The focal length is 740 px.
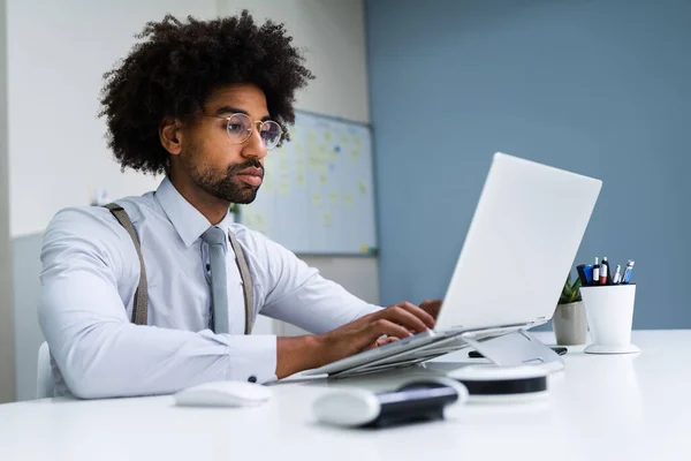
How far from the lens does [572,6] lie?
4.16 m

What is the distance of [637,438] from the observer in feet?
1.92

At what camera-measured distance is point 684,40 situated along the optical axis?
12.5 feet

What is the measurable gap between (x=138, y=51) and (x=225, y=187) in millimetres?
427

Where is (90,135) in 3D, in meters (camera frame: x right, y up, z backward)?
(-1.09, 0.40, -3.13)

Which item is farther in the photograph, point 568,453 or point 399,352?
point 399,352

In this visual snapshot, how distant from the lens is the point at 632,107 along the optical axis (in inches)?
155

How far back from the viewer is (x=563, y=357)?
133cm

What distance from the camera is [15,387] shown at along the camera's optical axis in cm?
282

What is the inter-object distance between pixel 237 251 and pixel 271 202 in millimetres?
2527

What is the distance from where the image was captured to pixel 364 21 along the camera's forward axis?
4961 mm

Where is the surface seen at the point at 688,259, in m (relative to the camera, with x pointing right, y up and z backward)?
(1.75, -0.15, -3.76)

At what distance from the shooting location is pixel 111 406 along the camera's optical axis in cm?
97

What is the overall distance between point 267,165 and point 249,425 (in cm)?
347

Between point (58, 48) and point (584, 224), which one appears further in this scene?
point (58, 48)

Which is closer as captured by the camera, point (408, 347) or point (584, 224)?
point (408, 347)

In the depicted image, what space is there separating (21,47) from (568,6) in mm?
2893

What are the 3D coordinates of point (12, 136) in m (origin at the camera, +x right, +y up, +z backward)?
(-1.28, 0.36, -2.84)

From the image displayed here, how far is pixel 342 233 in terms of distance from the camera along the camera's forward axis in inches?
180

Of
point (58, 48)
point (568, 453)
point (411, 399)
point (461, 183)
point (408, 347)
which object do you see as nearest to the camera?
point (568, 453)

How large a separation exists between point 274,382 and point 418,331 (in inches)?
9.4

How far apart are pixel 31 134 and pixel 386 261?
249 cm

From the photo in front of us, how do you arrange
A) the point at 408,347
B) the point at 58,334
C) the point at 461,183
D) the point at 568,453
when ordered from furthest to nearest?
the point at 461,183 > the point at 58,334 > the point at 408,347 > the point at 568,453
